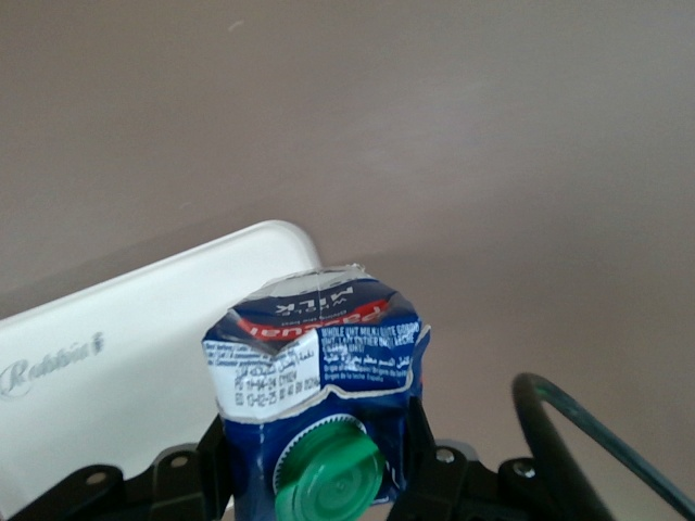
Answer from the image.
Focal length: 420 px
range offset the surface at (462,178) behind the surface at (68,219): 2 in.
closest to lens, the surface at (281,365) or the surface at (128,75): The surface at (281,365).
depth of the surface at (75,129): 13 in.
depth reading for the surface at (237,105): 14 in.
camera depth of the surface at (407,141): 15 in.
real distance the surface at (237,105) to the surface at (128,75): 3 in.
